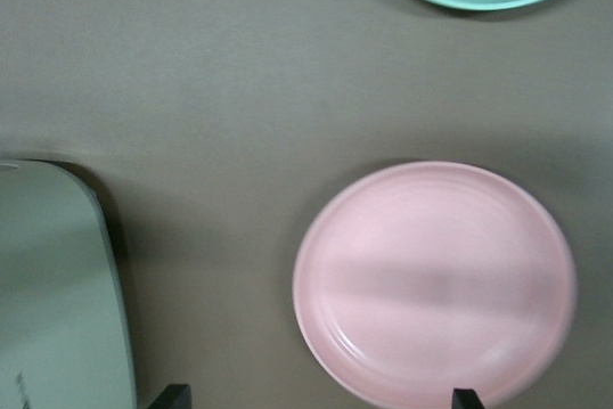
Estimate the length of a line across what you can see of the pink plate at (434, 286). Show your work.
Physical span ≈ 20.9 cm
Edges: (293, 289), (575, 289)
Apparent span = 575 - 293 = 282 px
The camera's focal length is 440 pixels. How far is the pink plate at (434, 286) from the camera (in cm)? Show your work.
Distance = focal length * physical span / apparent span = 440 * 20.9 / 282 = 32.6 cm
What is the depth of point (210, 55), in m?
0.302
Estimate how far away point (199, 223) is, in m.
0.337
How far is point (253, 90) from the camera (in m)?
0.306
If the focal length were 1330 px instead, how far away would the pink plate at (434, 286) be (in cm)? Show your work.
Distance = focal length * physical span / apparent span = 1330 * 20.9 / 282 = 98.6 cm
